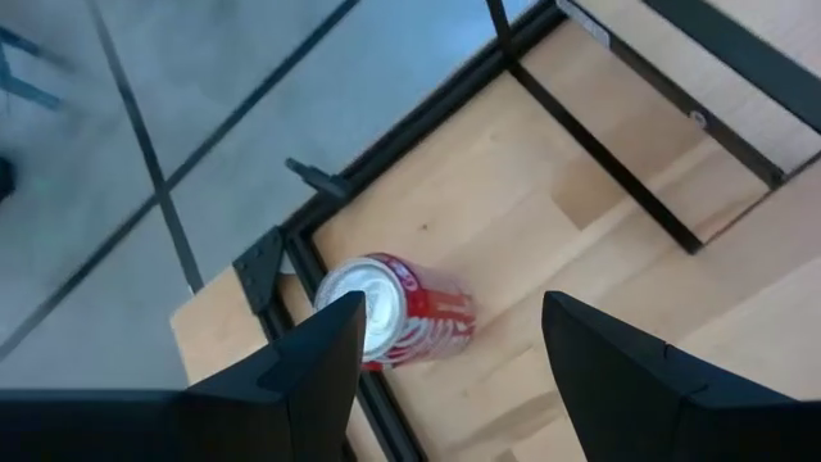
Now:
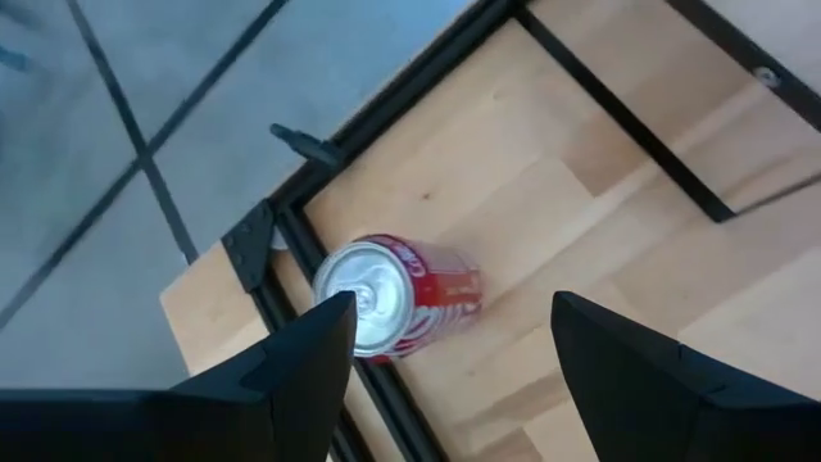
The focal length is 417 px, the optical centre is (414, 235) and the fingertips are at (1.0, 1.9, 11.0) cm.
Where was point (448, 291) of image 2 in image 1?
[440, 306]
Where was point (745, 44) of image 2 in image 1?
[681, 92]
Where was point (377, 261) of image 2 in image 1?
[375, 275]
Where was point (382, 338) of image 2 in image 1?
[376, 345]
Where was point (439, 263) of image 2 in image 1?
[432, 282]
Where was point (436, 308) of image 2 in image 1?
[427, 319]
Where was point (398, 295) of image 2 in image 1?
[392, 306]
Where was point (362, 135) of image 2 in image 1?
[368, 170]
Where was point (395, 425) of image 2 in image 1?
[391, 449]
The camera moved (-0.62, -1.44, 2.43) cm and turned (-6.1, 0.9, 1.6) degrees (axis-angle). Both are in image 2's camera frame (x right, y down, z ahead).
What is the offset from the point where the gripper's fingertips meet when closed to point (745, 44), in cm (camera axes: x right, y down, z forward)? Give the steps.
Match in image 1: (681, 92)
Lens distortion: small
With the camera's turn undone = (681, 92) rotated by (6.1, -0.9, -1.6) degrees = (679, 34)
Shift in x = 679 - 745 = -66 px
Pixels from centre = 679 - 414 = 265 px
Depth = (focal length * move right - pixels from centre * move ahead) / shift = (417 * (-0.62) - 265 * 2.43) / (-66) = (-258.54 - 643.95) / (-66) = -902.49 / (-66) = 13.7 cm
Right of the camera: about 11.1 cm
Down from the camera: about -6.4 cm
Offset = (right, down, depth) - fingertips = (11.1, -6.4, 13.7) - (1.0, 1.9, 11.0) = (10.1, -8.3, 2.7) cm
Between the fingers? no
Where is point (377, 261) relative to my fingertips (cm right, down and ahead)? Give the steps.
Match in image 1: (375, 275)
Lens distortion: small
With the camera's turn undone = (375, 275) rotated by (6.1, -0.9, -1.6) degrees = (369, 232)
Shift in y = 232 - 261 = -29 px
Pixels from centre = 232 - 235 = -3 px
Depth = (focal length * move down - pixels from centre * move ahead) / shift = (417 * (-1.44) - (-3) * 2.43) / (-29) = (-600.48 - (-7.29)) / (-29) = -593.19 / (-29) = 20.5 cm
Right of the camera = (x - centre x) * depth / focal length = (377 - 414) * 20.5 / 417 = -1.8 cm
Down from the camera = (y - centre y) * depth / focal length = (261 - 235) * 20.5 / 417 = 1.3 cm
Offset = (right, down, depth) - fingertips = (-1.8, 1.3, 20.5) - (1.0, 1.9, 11.0) = (-2.8, -0.6, 9.5) cm
Between the fingers? no
